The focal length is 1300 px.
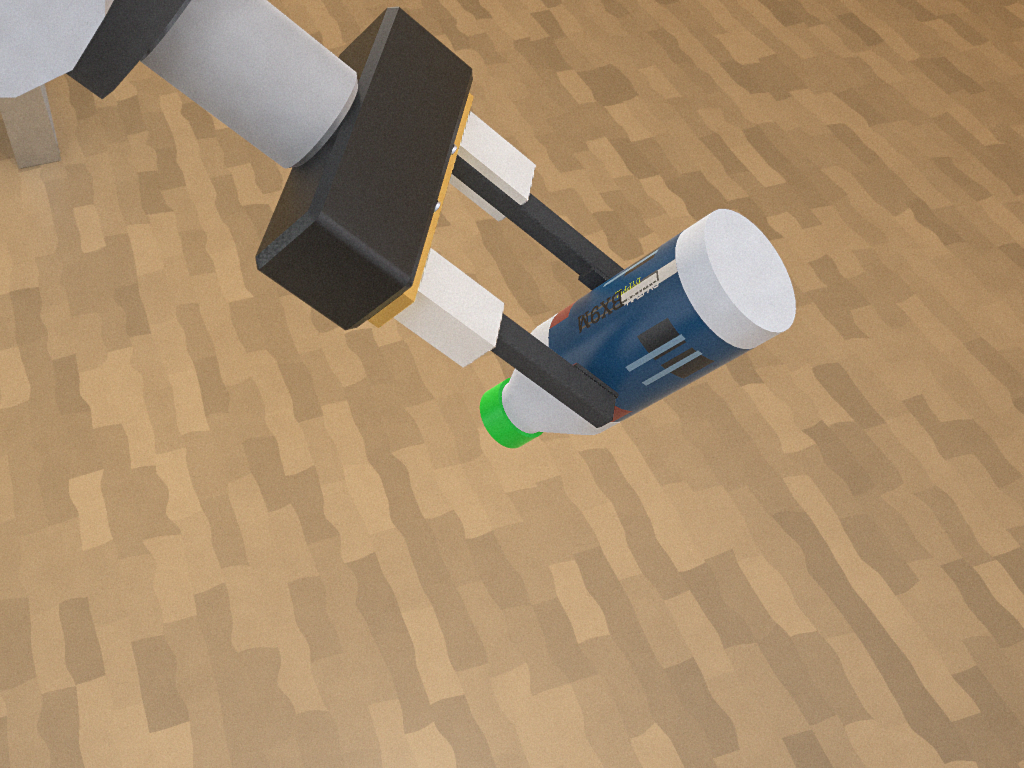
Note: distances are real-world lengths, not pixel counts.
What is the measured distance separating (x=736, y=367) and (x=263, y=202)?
1.011 metres

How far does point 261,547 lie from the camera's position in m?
1.959

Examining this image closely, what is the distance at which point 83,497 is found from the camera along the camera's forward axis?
2.033m

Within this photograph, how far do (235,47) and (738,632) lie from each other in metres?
1.531

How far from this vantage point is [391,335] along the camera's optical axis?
90.77 inches

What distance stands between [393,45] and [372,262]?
0.106 metres

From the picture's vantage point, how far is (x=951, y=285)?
2.399m

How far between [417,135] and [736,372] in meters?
1.796

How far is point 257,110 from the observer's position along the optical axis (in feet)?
1.502

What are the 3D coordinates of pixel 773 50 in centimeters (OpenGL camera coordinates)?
(60.9, 77.7, -302.2)

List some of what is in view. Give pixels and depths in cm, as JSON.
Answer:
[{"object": "bottle", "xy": [655, 327], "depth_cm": 50.7}]

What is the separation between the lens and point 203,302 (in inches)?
93.46

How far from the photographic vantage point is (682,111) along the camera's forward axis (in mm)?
2833

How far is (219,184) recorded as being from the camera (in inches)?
104.05

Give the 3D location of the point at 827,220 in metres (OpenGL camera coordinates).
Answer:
(0.619, 0.321, -2.545)

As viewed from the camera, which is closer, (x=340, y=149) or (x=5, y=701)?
(x=340, y=149)

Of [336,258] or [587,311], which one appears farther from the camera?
[587,311]

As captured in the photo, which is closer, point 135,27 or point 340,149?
point 135,27
